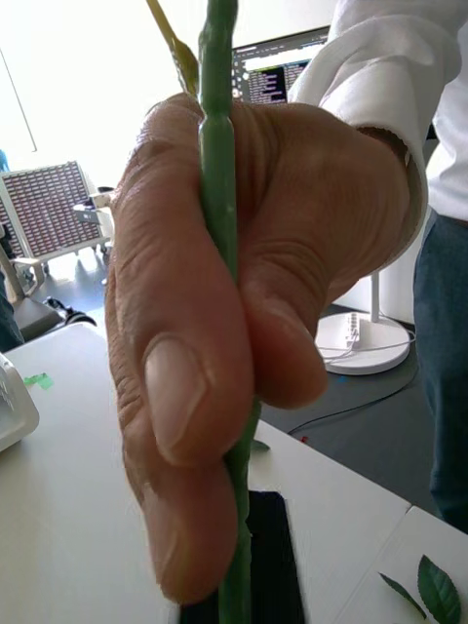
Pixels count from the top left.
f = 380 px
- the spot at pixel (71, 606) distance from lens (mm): 383
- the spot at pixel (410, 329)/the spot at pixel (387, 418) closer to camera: spot at pixel (387, 418)
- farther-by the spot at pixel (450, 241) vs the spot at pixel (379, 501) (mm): 69
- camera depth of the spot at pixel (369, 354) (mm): 1852
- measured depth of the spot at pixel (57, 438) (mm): 617
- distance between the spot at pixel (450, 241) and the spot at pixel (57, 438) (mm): 653
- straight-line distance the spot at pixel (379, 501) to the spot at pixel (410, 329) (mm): 1808
